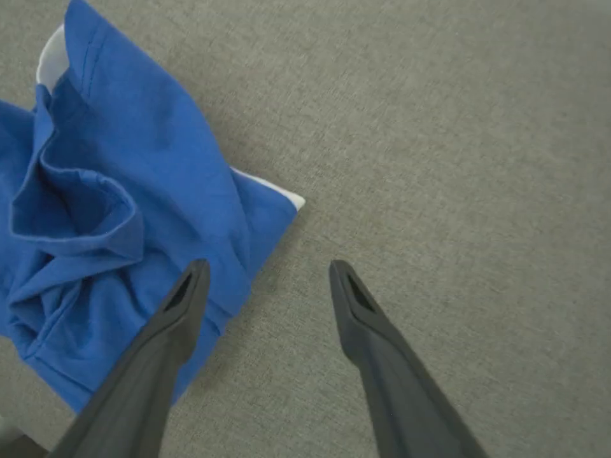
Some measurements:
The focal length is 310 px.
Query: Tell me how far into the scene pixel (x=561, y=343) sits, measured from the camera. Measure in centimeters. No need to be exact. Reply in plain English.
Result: The camera is 20 centimeters from pixel (x=561, y=343).
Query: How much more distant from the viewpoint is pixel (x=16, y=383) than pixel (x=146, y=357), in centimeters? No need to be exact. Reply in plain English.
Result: About 12 centimeters further away.
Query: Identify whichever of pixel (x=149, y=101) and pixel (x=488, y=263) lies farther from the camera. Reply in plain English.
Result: The more distant is pixel (x=488, y=263).
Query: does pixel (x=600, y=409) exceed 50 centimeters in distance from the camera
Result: no
